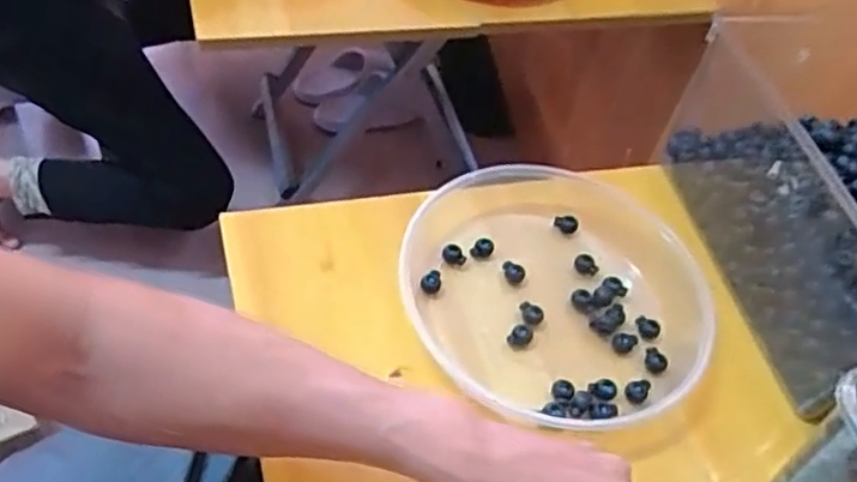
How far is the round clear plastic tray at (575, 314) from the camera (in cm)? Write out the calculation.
Endpoints: (400, 294), (712, 294)
True size ≈ 24.2 cm
Size in pixels = 712 − 400 = 312 px
Focal length ≈ 740 px
Depth = focal length × true size ÷ size in pixels = 740 × 24.2 ÷ 312 = 57.4 cm
